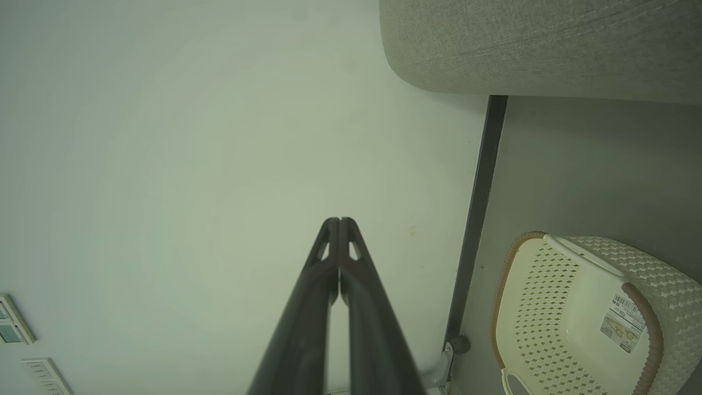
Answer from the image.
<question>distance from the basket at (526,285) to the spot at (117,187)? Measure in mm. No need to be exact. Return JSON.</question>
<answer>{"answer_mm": 860}</answer>
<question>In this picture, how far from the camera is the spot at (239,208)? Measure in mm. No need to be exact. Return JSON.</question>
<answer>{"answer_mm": 643}</answer>
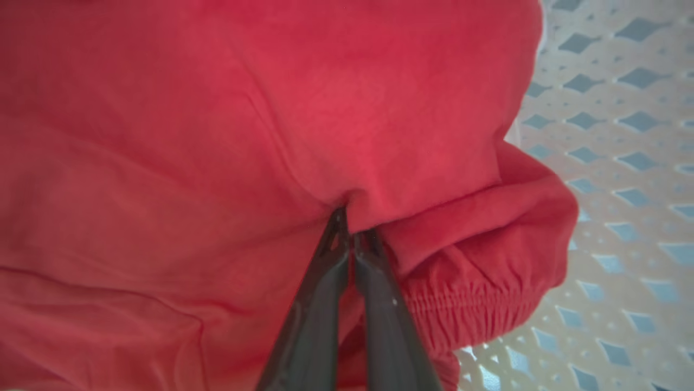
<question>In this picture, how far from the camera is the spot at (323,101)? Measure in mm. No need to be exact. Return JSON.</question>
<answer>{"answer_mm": 89}</answer>
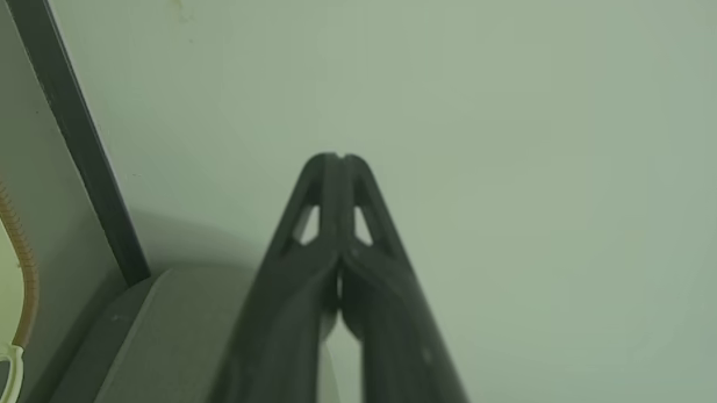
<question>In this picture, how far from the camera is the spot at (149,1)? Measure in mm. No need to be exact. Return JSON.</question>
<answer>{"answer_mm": 611}</answer>
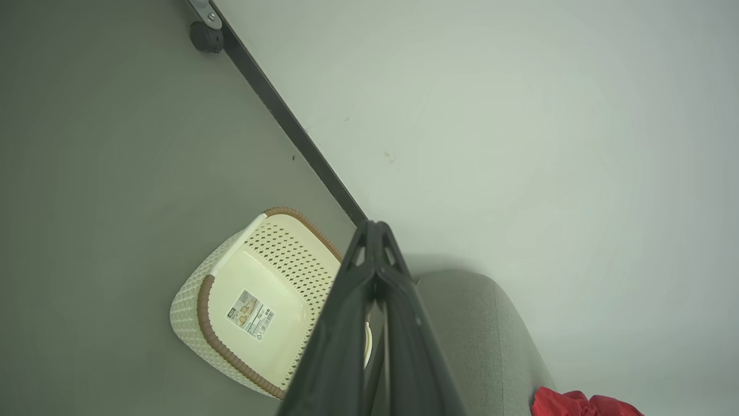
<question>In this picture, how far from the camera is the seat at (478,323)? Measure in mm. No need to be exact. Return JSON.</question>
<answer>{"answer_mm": 657}</answer>
